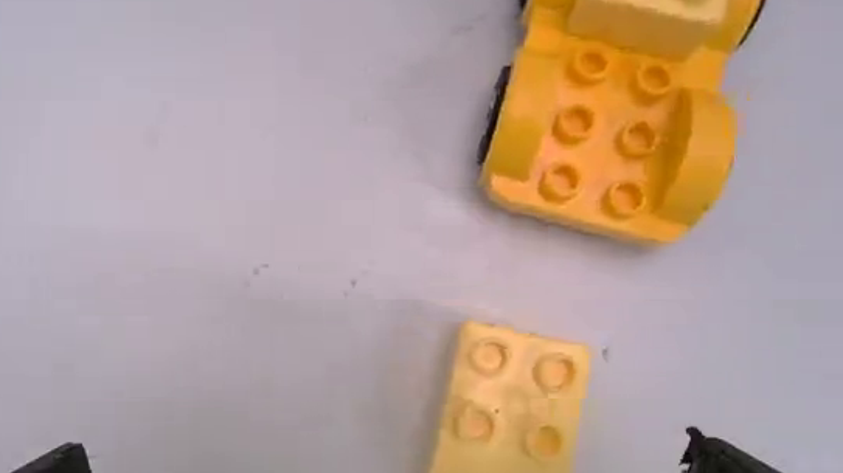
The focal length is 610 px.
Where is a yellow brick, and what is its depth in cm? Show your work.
Pixel: (511, 421)
Edge pixels: (441, 410), (576, 440)
Size in pixels = sqrt((576 - 441)^2 + (440 - 410)^2) = 138 px
Physical size: about 3.2 cm
Distance = focal length * physical size / size in pixels = 610 * 3.2 / 138 = 14.1 cm
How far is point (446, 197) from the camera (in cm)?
17.4
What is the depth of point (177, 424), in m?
0.167
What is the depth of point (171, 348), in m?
0.170
